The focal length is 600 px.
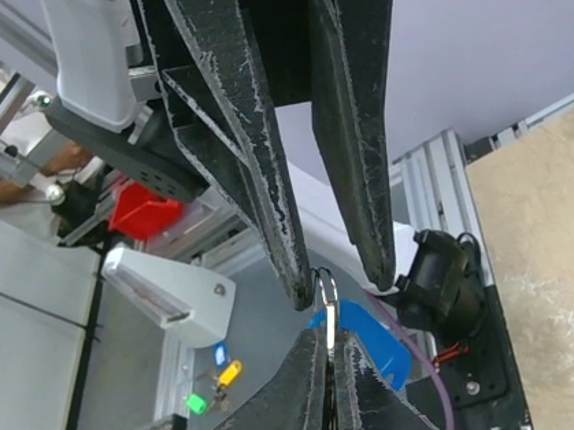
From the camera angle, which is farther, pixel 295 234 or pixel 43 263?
pixel 43 263

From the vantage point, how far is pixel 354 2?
0.467 ft

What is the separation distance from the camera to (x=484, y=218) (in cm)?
71.6

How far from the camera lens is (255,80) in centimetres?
14.0

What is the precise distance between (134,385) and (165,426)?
5.715ft

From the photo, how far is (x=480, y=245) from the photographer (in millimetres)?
695

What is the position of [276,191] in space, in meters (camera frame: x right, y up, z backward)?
(-0.002, 0.005, -0.141)

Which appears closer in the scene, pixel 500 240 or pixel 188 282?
pixel 500 240

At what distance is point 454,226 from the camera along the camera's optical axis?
2.423ft

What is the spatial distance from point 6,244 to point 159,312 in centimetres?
229.3

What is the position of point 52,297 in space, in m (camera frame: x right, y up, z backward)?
(-1.135, -0.409, -2.971)

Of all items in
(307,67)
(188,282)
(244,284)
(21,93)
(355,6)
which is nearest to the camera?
(355,6)

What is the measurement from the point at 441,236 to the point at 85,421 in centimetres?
250.9

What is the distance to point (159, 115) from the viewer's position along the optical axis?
1.555ft

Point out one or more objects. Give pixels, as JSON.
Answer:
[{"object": "bright blue oval tag", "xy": [377, 343]}, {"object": "thin metal keyring", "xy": [329, 297]}]

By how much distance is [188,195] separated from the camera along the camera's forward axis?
0.482 metres

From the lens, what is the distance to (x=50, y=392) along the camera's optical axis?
8.913 ft
